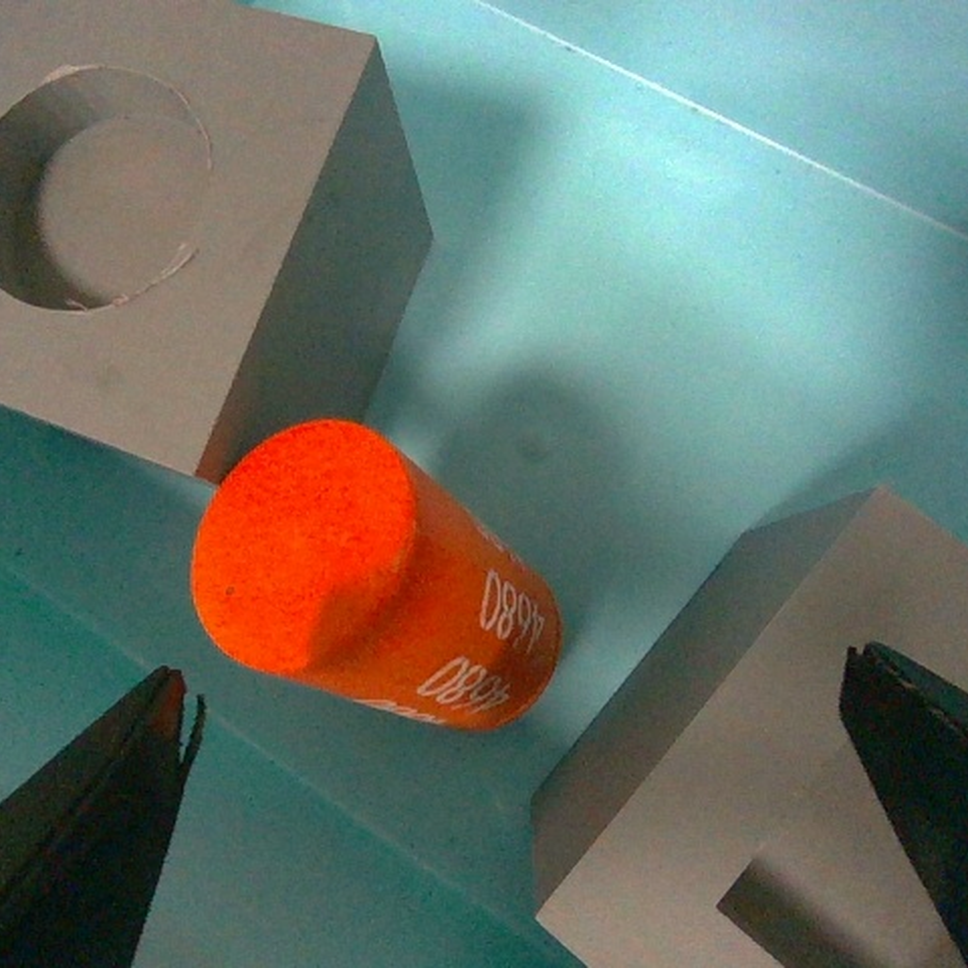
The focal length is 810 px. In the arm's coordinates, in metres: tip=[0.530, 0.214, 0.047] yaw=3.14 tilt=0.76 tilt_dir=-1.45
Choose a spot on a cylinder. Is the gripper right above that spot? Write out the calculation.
Cylinder: pixel (368, 585)
Going straight down, the gripper lands at: (489, 675)
Offset right in the picture ~ -0.015 m
Offset up in the picture ~ 0.011 m
Picture right, in the arm's axes = (cos(yaw), sin(yaw)) = (cos(3.14), sin(3.14)) = (-1.000, 0.002)
Picture up, in the arm's axes = (-sin(yaw), cos(yaw)) = (-0.002, -1.000)
Move = offset right * picture right + offset up * picture up = -0.015 * (-1.000, 0.002) + 0.011 * (-0.002, -1.000) = (0.015, -0.011) m
Goal = tip + move = (0.530, 0.214) + (0.015, -0.011) = (0.545, 0.203) m
Distance to move = sqrt(0.015**2 + (-0.011)**2) = 0.019 m
Lined up (within 0.02 m)? 0.019 < 0.02, so yes
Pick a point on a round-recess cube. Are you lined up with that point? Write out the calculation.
Round-recess cube: pixel (138, 224)
Going straight down, the gripper lands at: (489, 675)
Offset right in the picture ~ -0.071 m
Offset up in the picture ~ 0.089 m
Picture right, in the arm's axes = (cos(yaw), sin(yaw)) = (cos(3.14), sin(3.14)) = (-1.000, 0.002)
Picture up, in the arm's axes = (-sin(yaw), cos(yaw)) = (-0.002, -1.000)
Move = offset right * picture right + offset up * picture up = -0.071 * (-1.000, 0.002) + 0.089 * (-0.002, -1.000) = (0.071, -0.089) m
Goal = tip + move = (0.530, 0.214) + (0.071, -0.089) = (0.601, 0.125) m
Distance to move = sqrt(0.071**2 + (-0.089)**2) = 0.114 m
Lined up (within 0.02 m)? 0.114 >= 0.02, so no
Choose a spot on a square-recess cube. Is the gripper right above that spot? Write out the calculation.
Square-recess cube: pixel (781, 729)
Going straight down, the gripper lands at: (489, 675)
Offset right in the picture ~ 0.047 m
Offset up in the picture ~ -0.008 m
Picture right, in the arm's axes = (cos(yaw), sin(yaw)) = (cos(3.14), sin(3.14)) = (-1.000, 0.002)
Picture up, in the arm's axes = (-sin(yaw), cos(yaw)) = (-0.002, -1.000)
Move = offset right * picture right + offset up * picture up = 0.047 * (-1.000, 0.002) + (-0.008) * (-0.002, -1.000) = (-0.047, 0.008) m
Goal = tip + move = (0.530, 0.214) + (-0.047, 0.008) = (0.483, 0.222) m
Distance to move = sqrt((-0.047)**2 + 0.008**2) = 0.048 m
Lined up (within 0.02 m)? 0.048 >= 0.02, so no
